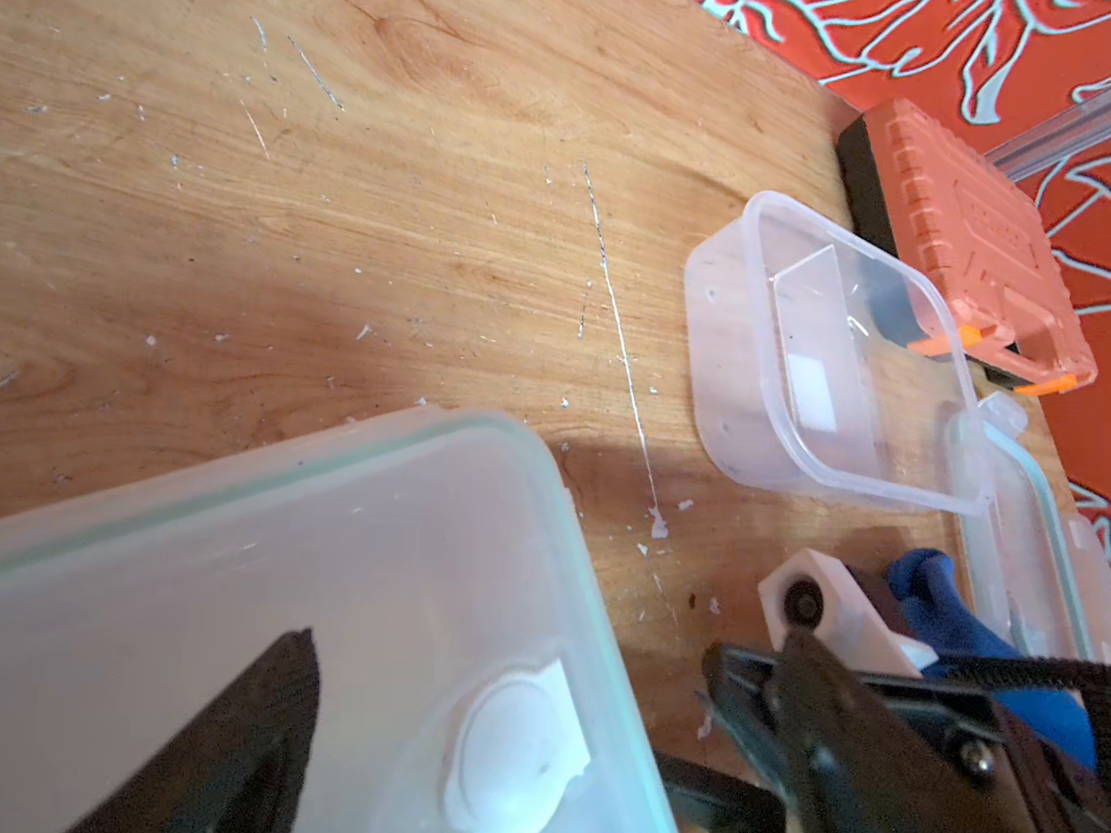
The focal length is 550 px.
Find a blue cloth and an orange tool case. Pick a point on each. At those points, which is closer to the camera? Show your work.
Blue cloth: at (921, 576), depth ≈ 30.6 cm
Orange tool case: at (932, 200), depth ≈ 41.0 cm
Depths: 30.6 < 41.0
Answer: blue cloth
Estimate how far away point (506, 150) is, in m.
0.270
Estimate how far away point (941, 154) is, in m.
0.449
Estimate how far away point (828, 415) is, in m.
0.347
